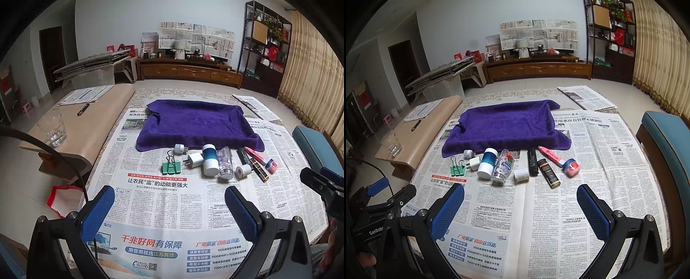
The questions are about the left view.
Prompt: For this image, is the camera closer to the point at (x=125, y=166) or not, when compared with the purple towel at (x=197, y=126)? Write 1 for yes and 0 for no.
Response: 1

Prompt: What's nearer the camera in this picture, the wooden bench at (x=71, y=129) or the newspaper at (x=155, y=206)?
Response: Pretty sure it's the newspaper.

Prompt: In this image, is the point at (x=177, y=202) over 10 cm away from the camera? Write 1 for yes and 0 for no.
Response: 1

